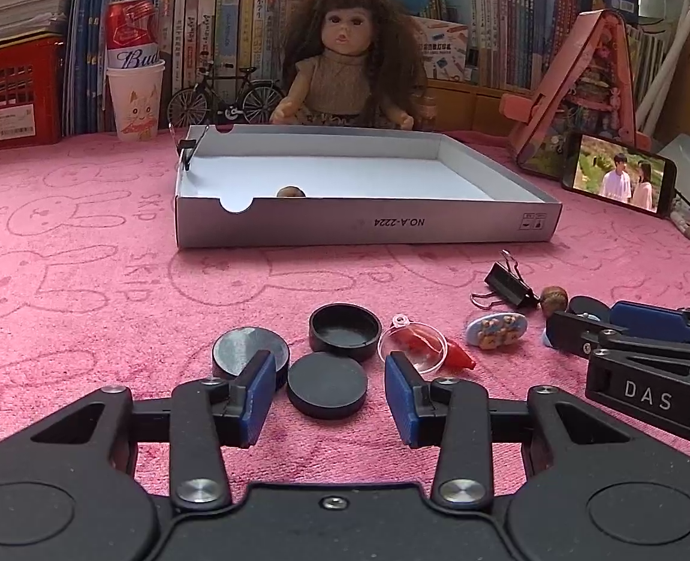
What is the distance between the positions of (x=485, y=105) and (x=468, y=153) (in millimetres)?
272

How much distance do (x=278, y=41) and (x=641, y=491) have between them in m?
0.666

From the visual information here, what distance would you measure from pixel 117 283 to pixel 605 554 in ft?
0.836

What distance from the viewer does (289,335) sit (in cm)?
21.7

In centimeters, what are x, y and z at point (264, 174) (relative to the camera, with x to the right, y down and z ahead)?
(-7.8, -10.3, 42.1)

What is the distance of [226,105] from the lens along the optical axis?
590 mm

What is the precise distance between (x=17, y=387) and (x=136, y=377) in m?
0.058

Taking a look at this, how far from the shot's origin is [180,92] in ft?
1.847

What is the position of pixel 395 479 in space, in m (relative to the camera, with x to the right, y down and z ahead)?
(0.019, 0.074, 0.153)

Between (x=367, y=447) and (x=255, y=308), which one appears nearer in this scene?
(x=367, y=447)

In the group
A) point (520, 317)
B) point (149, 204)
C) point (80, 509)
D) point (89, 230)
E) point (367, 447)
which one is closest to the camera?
point (80, 509)

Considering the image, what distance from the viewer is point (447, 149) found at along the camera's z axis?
516mm

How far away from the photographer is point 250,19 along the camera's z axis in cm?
56.2

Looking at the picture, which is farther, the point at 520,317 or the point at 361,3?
the point at 361,3

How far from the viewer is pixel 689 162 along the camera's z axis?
1.846 ft

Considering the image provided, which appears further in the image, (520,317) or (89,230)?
(89,230)

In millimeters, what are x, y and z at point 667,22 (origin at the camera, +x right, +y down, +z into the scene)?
(714, -546, 661)

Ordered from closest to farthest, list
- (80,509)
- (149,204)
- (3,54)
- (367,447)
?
1. (80,509)
2. (367,447)
3. (149,204)
4. (3,54)

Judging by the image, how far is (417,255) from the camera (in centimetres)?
30.7

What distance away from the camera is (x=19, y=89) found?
0.440 meters

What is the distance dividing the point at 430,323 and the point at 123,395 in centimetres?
17.7

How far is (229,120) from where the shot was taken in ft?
1.947

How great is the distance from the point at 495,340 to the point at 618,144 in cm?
43.8
